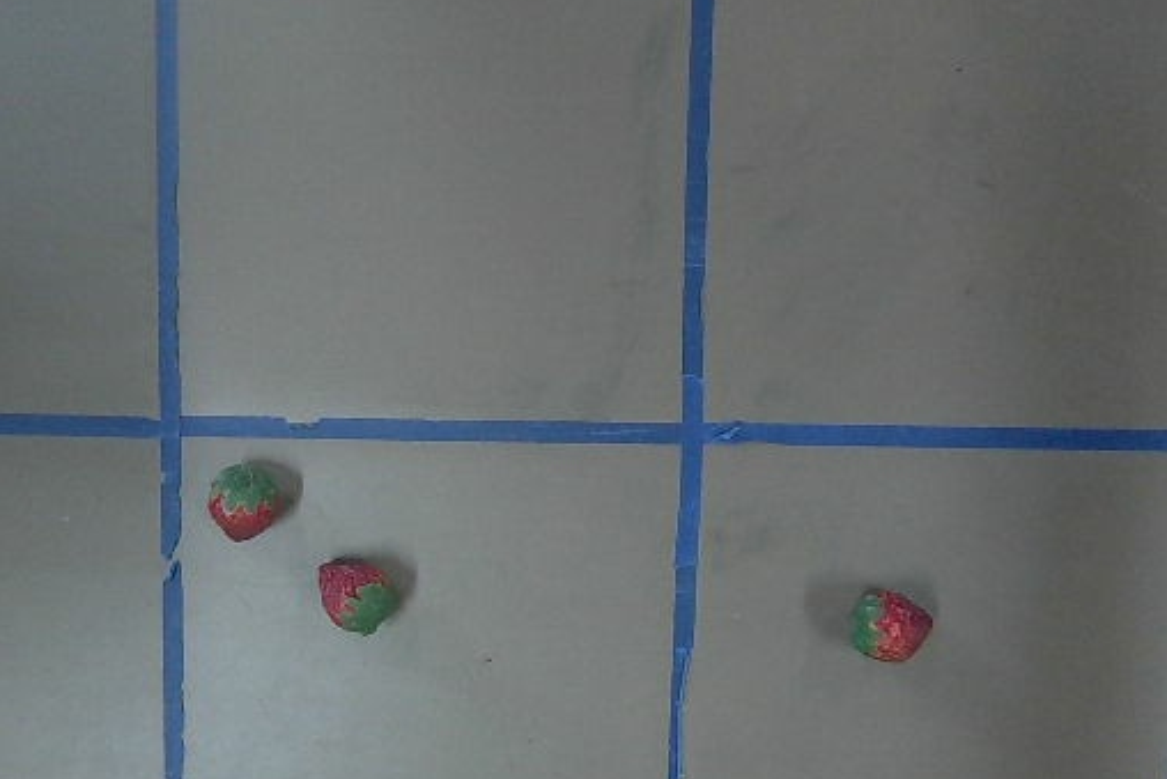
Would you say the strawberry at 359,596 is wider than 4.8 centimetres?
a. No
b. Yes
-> a.
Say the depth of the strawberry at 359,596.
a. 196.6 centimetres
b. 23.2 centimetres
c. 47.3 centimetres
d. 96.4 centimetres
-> c.
